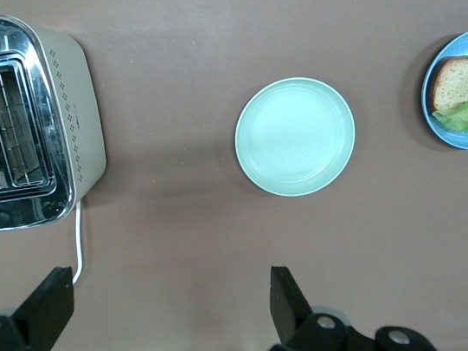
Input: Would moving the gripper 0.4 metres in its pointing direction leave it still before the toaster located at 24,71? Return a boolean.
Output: False
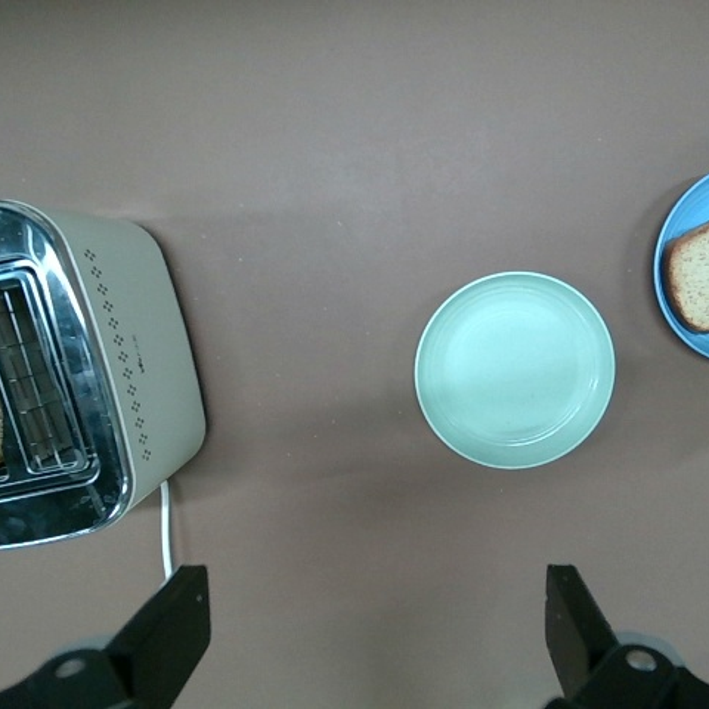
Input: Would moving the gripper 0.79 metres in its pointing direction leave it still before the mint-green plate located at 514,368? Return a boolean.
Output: False
